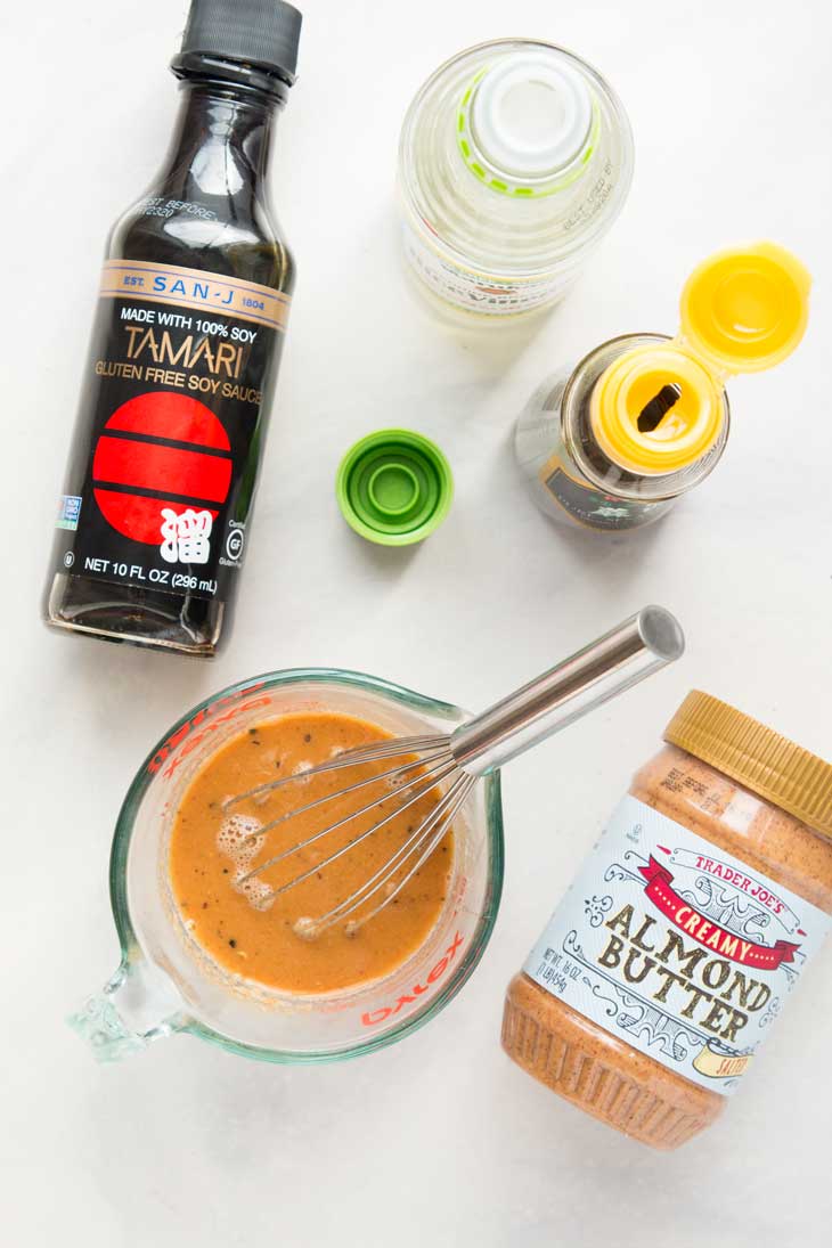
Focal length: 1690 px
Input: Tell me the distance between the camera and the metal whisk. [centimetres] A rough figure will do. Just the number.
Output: 41
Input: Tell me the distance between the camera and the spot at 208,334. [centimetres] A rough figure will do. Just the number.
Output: 43
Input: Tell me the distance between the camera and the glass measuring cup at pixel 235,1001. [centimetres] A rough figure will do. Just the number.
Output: 45
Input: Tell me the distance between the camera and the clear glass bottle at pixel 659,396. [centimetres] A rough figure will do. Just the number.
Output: 42
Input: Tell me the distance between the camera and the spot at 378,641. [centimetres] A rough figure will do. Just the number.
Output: 49
